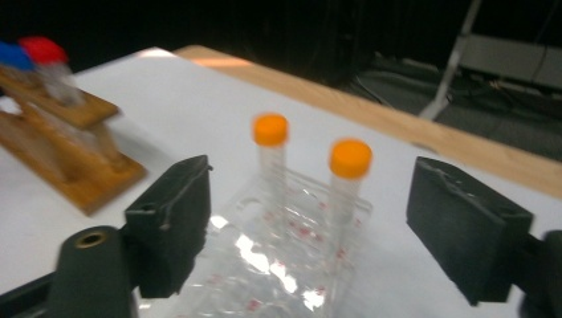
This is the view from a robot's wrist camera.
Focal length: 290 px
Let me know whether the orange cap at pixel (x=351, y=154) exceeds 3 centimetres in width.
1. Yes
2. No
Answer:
2. No
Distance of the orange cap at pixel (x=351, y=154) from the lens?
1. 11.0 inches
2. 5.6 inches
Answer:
2. 5.6 inches
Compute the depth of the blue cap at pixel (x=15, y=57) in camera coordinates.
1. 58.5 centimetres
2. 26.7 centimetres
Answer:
2. 26.7 centimetres
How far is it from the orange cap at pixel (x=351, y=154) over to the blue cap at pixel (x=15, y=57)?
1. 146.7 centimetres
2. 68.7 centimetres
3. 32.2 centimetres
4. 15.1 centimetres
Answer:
3. 32.2 centimetres
